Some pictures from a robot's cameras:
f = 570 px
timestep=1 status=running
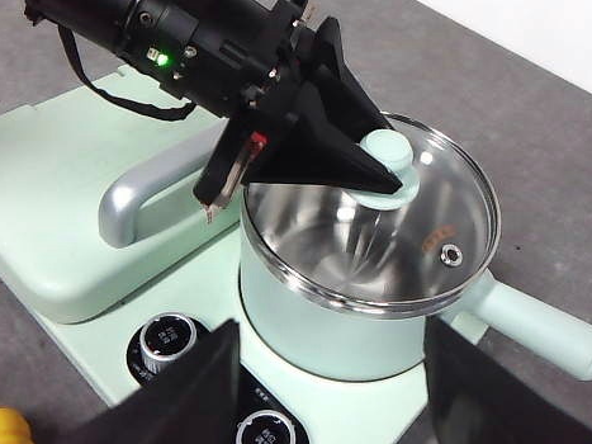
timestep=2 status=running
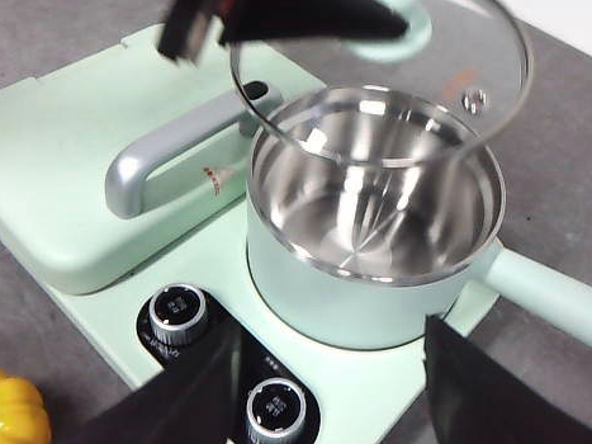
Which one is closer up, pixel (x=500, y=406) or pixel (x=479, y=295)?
Depth-wise, of pixel (x=500, y=406) and pixel (x=479, y=295), the nearer is pixel (x=500, y=406).
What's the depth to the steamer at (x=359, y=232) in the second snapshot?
The steamer at (x=359, y=232) in the second snapshot appears at a camera distance of 373 mm.
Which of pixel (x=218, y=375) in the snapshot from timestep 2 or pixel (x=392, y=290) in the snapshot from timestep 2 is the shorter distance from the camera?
When pixel (x=218, y=375) in the snapshot from timestep 2 and pixel (x=392, y=290) in the snapshot from timestep 2 are compared by distance to the camera, the closer is pixel (x=218, y=375) in the snapshot from timestep 2.
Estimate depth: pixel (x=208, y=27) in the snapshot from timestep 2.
In camera coordinates, pixel (x=208, y=27) in the snapshot from timestep 2 has a depth of 272 mm.
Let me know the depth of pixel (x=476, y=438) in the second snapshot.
The distance between the lens and pixel (x=476, y=438) in the second snapshot is 89 mm.
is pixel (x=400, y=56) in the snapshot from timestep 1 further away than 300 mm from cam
Yes
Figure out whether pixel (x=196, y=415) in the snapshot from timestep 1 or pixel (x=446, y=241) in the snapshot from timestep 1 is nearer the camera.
Weighing pixel (x=446, y=241) in the snapshot from timestep 1 against pixel (x=196, y=415) in the snapshot from timestep 1 for camera distance, the nearer is pixel (x=196, y=415) in the snapshot from timestep 1.
